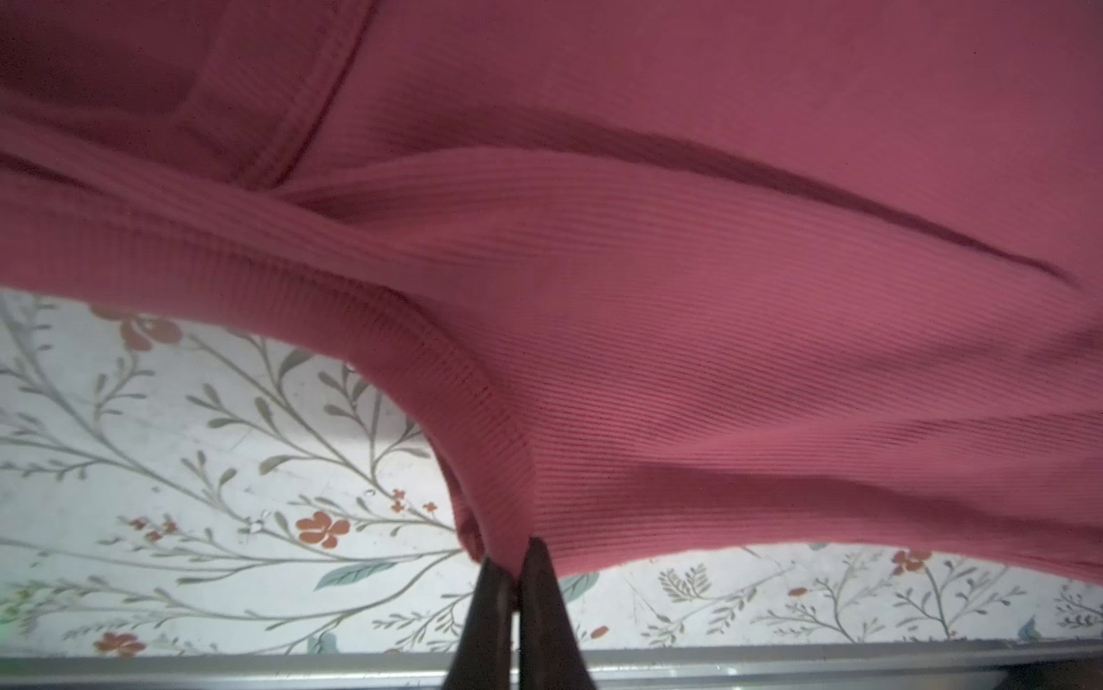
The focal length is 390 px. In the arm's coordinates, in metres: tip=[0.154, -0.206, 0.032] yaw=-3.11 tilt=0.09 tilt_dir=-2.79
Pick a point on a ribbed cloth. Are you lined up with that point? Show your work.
Ribbed cloth: pixel (702, 252)
Where the gripper would land: (511, 472)
Gap right in the image ≈ 0.045 m
Gap up in the image ≈ 0.066 m
Image right, in the arm's axes = (cos(yaw), sin(yaw)) = (cos(-3.11), sin(-3.11)) = (-1.000, -0.032)
Image up, in the arm's axes = (-sin(yaw), cos(yaw)) = (0.032, -1.000)
Move = gap right × image right + gap up × image up = 0.045 × (-1.000, -0.032) + 0.066 × (0.032, -1.000) = (-0.043, -0.067) m
Target = tip + move = (0.154, -0.206) + (-0.043, -0.067) = (0.111, -0.273) m
Distance to move = √((-0.043)² + (-0.067)²) = 0.080 m
Lined up (within 0.02 m)? 0.080 ≥ 0.02, so no
